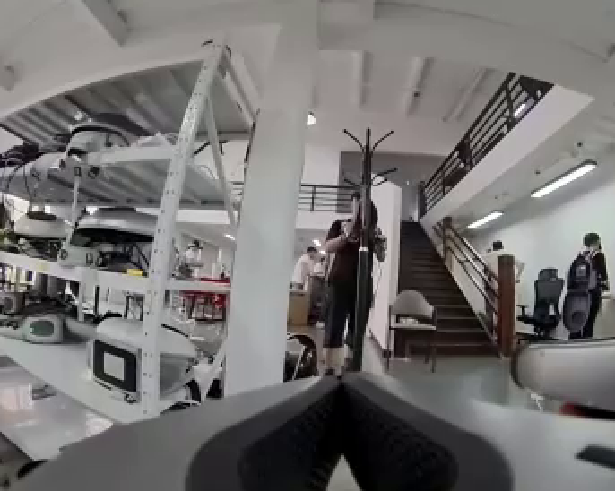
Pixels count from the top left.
Q1. Which is more close to camera, point (110, 119) or point (524, 287)?
A1. point (110, 119)

Q2. Check whether the distance from the camera to point (454, 310) exceeds 14 feet. Yes or no?
A2. no

Q3. I'm wondering how far point (406, 301) is from point (454, 310). In feet, please. Number only.
A3. 3.8

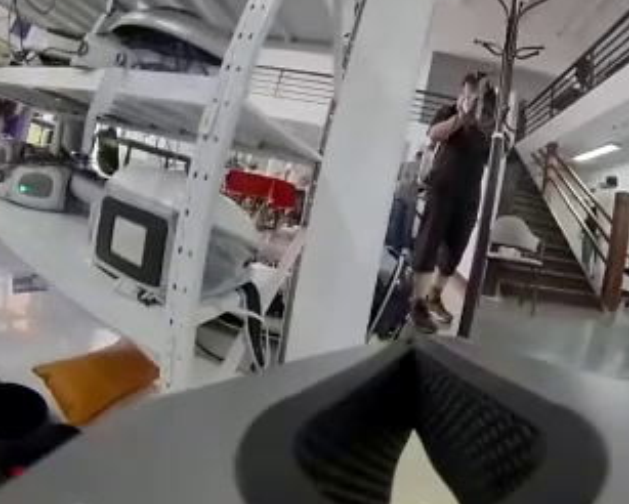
Q4. Which is more close to camera, point (359, 324) or point (627, 341)?
A4. point (359, 324)

Q5. Check whether the distance from the camera to point (242, 72) exceeds 1.9 feet. Yes or no?
A5. no

Q6. I'm wondering how far point (627, 341) is from point (625, 294). In feet, please. Number only.
A6. 7.0

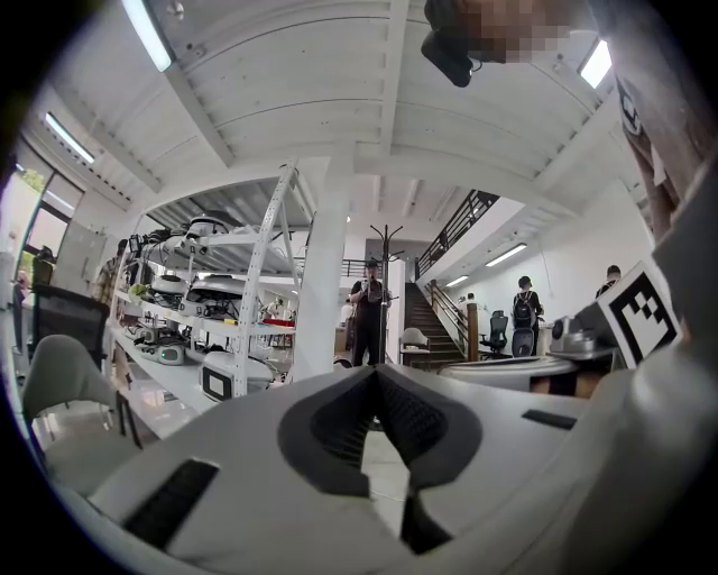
Q7. Which is more close to camera, point (357, 144) or point (500, 233)?
A7. point (357, 144)

Q8. Check whether the distance from the camera to point (440, 350) exceeds 7 feet. Yes or no?
A8. yes

Q9. I'm wondering how far point (440, 350) is from point (323, 261). In feet, please. Number only.
A9. 9.8

